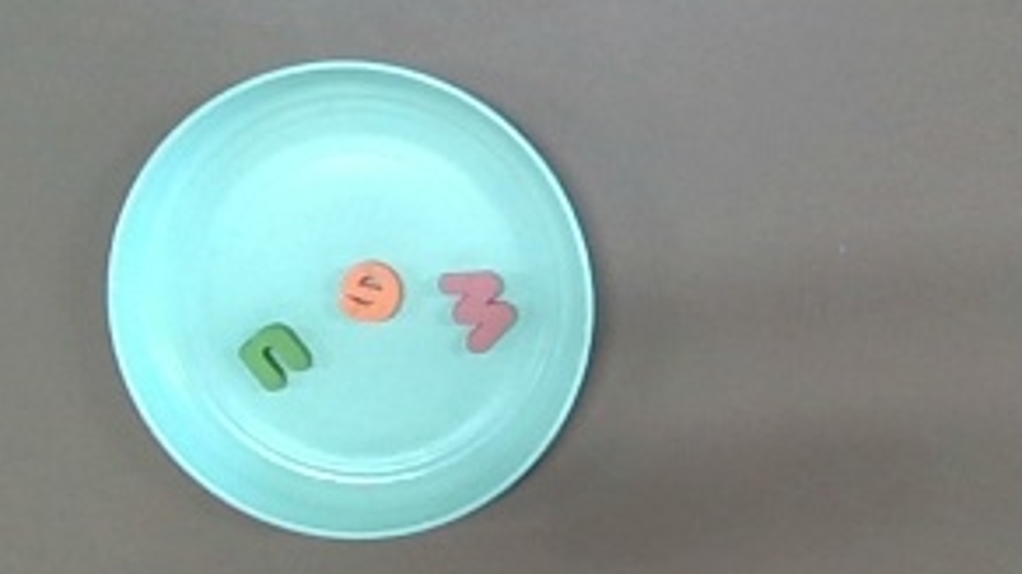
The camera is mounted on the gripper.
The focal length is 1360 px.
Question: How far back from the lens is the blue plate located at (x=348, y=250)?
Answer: 0.57 m

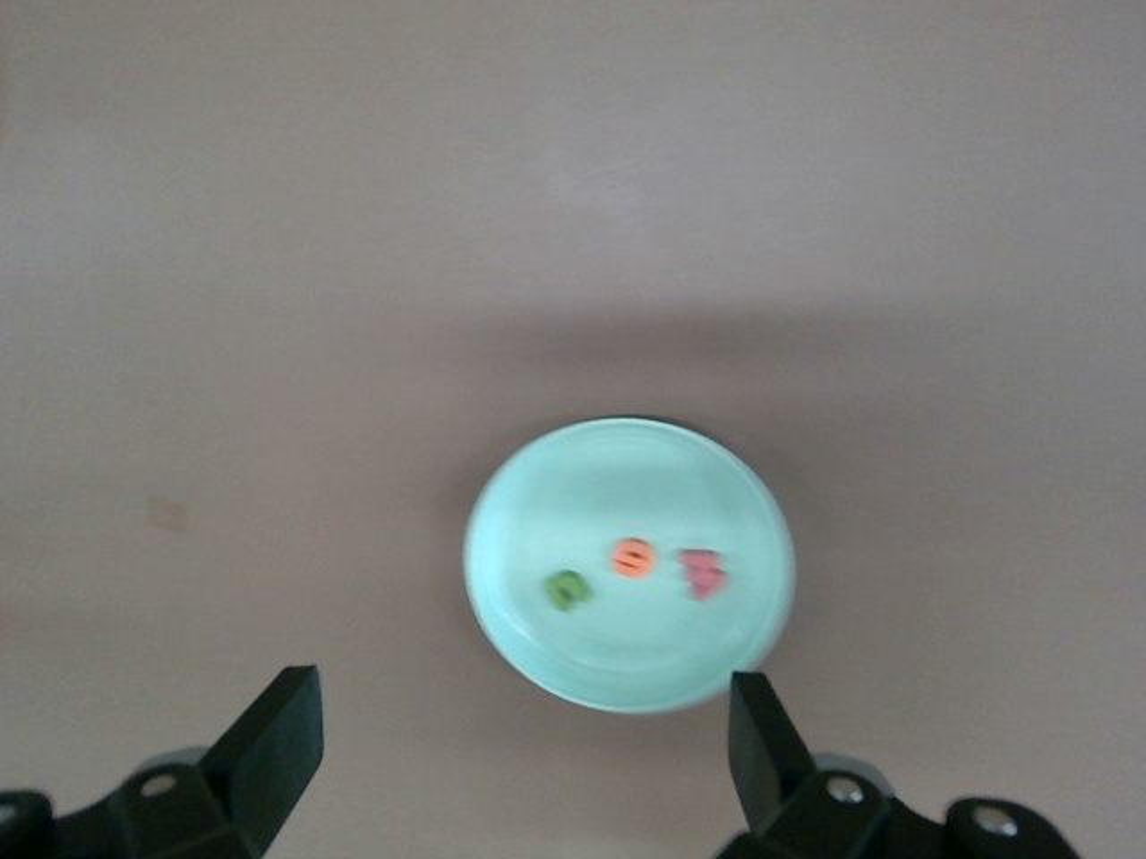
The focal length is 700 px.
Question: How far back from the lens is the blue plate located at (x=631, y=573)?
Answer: 0.44 m

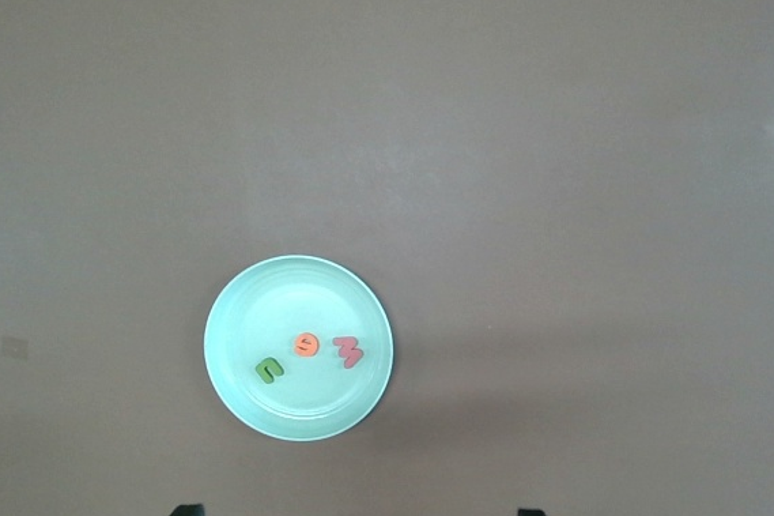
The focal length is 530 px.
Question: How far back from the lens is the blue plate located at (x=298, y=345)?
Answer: 0.57 m

